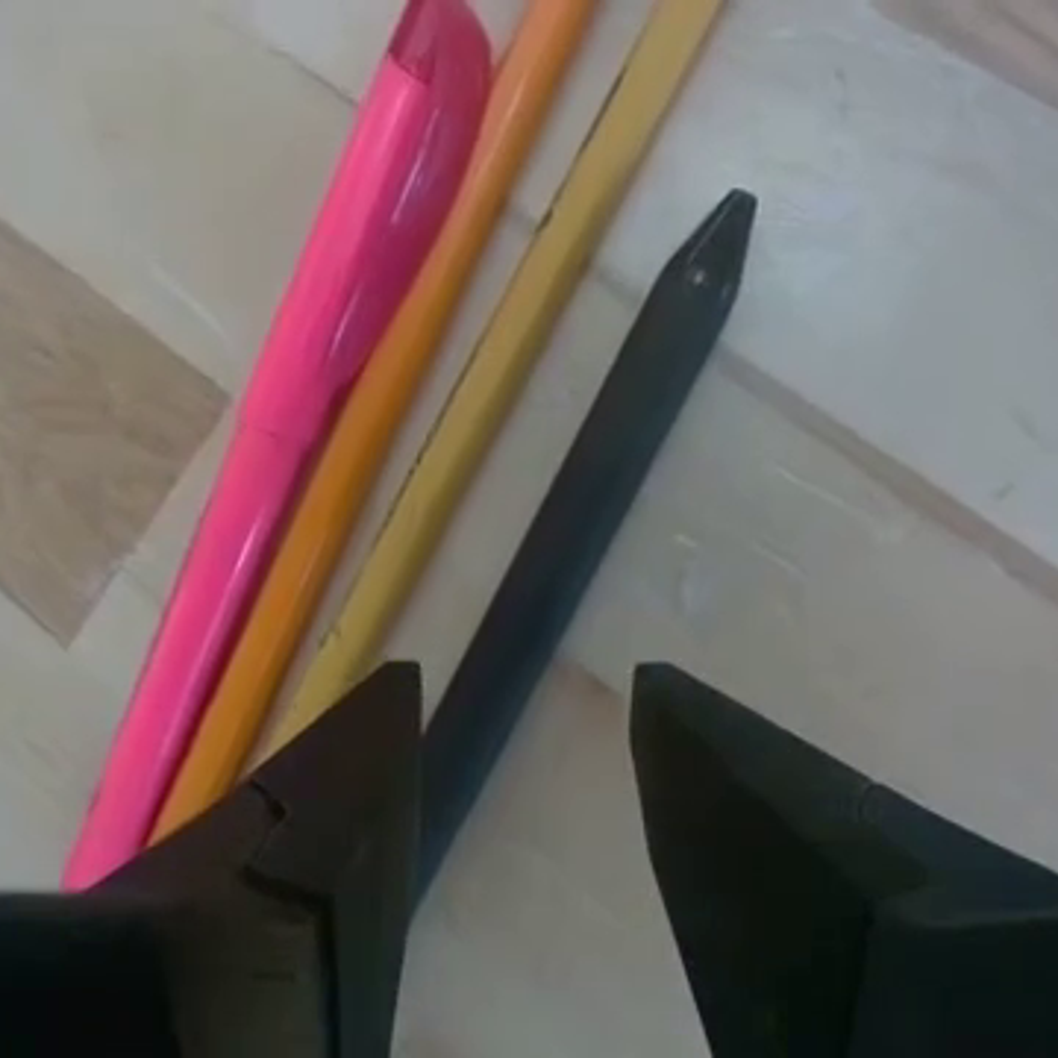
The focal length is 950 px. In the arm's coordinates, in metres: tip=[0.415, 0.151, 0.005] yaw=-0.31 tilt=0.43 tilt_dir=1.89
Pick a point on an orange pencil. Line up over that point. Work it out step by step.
Orange pencil: at (415, 324)
Going straight down, the gripper lands at: (547, 674)
Error right in the image ≈ -0.018 m
Error up in the image ≈ 0.046 m
Image right, in the arm's axes = (cos(yaw), sin(yaw)) = (cos(-0.31), sin(-0.31)) = (0.952, -0.305)
Image up, in the arm's axes = (-sin(yaw), cos(yaw)) = (0.305, 0.952)
Move = error right * image right + error up * image up = -0.018 * (0.952, -0.305) + 0.046 * (0.305, 0.952) = (-0.003, 0.049) m
Target = tip + move = (0.415, 0.151) + (-0.003, 0.049) = (0.412, 0.200) m
Distance to move = sqrt((-0.003)^2 + 0.049^2) = 0.049 m
Lined up already (within 0.02 m)? 0.049 >= 0.02, so no
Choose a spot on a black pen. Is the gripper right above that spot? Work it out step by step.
Black pen: at (583, 530)
Going straight down, the gripper lands at: (547, 674)
Error right in the image ≈ 0.005 m
Error up in the image ≈ 0.018 m
Image right, in the arm's axes = (cos(yaw), sin(yaw)) = (cos(-0.31), sin(-0.31)) = (0.952, -0.305)
Image up, in the arm's axes = (-sin(yaw), cos(yaw)) = (0.305, 0.952)
Move = error right * image right + error up * image up = 0.005 * (0.952, -0.305) + 0.018 * (0.305, 0.952) = (0.010, 0.016) m
Target = tip + move = (0.415, 0.151) + (0.010, 0.016) = (0.425, 0.167) m
Distance to move = sqrt(0.010^2 + 0.016^2) = 0.019 m
Lined up (within 0.02 m)? 0.019 < 0.02, so yes
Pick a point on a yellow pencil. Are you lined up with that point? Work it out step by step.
Yellow pencil: at (542, 324)
Going straight down, the gripper lands at: (547, 674)
Error right in the image ≈ -0.001 m
Error up in the image ≈ 0.046 m
Image right, in the arm's axes = (cos(yaw), sin(yaw)) = (cos(-0.31), sin(-0.31)) = (0.952, -0.305)
Image up, in the arm's axes = (-sin(yaw), cos(yaw)) = (0.305, 0.952)
Move = error right * image right + error up * image up = -0.001 * (0.952, -0.305) + 0.046 * (0.305, 0.952) = (0.013, 0.044) m
Target = tip + move = (0.415, 0.151) + (0.013, 0.044) = (0.428, 0.195) m
Distance to move = sqrt(0.013^2 + 0.044^2) = 0.046 m
Lined up (within 0.02 m)? 0.046 >= 0.02, so no
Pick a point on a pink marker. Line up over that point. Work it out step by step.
Pink marker: at (318, 412)
Going straight down, the gripper lands at: (547, 674)
Error right in the image ≈ -0.031 m
Error up in the image ≈ 0.034 m
Image right, in the arm's axes = (cos(yaw), sin(yaw)) = (cos(-0.31), sin(-0.31)) = (0.952, -0.305)
Image up, in the arm's axes = (-sin(yaw), cos(yaw)) = (0.305, 0.952)
Move = error right * image right + error up * image up = -0.031 * (0.952, -0.305) + 0.034 * (0.305, 0.952) = (-0.019, 0.042) m
Target = tip + move = (0.415, 0.151) + (-0.019, 0.042) = (0.396, 0.193) m
Distance to move = sqrt((-0.019)^2 + 0.042^2) = 0.046 m
Lined up already (within 0.02 m)? 0.046 >= 0.02, so no
